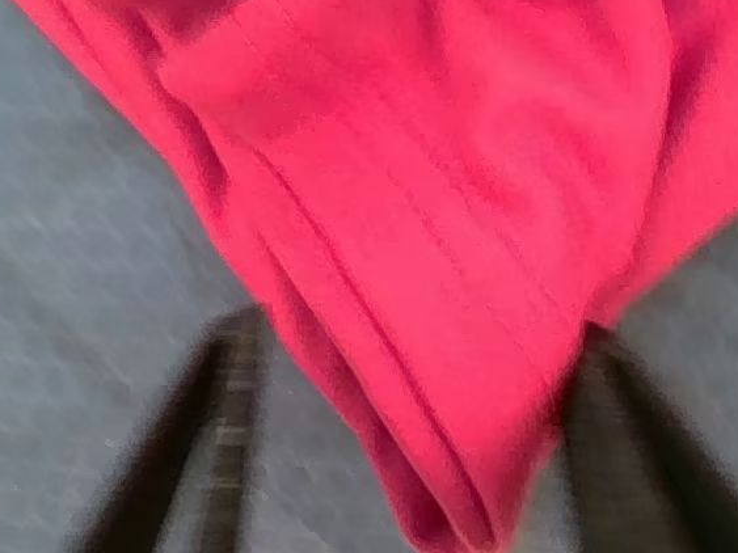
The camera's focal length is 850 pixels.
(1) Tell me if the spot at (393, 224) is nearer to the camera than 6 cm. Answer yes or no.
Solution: no
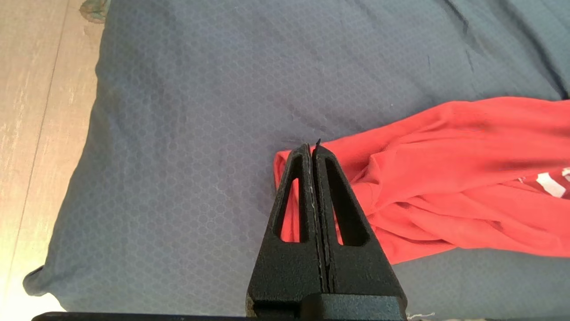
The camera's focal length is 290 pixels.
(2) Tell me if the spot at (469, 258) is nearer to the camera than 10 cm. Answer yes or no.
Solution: no
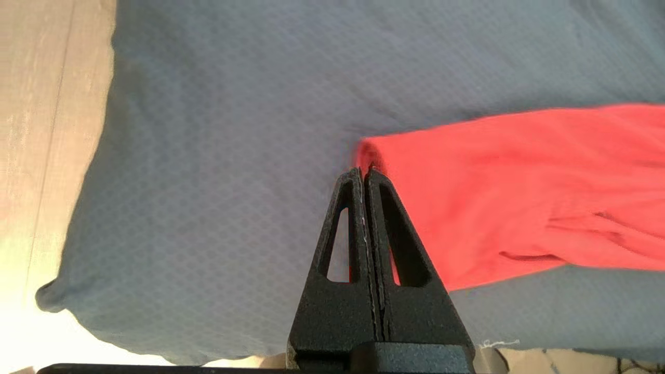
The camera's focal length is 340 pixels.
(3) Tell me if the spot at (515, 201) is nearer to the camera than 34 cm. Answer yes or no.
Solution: yes
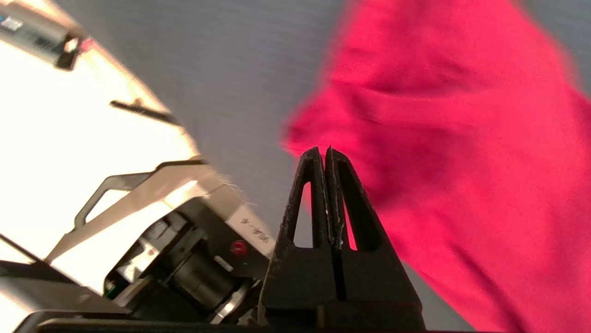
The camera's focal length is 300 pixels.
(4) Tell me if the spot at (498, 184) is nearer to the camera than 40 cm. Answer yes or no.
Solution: yes
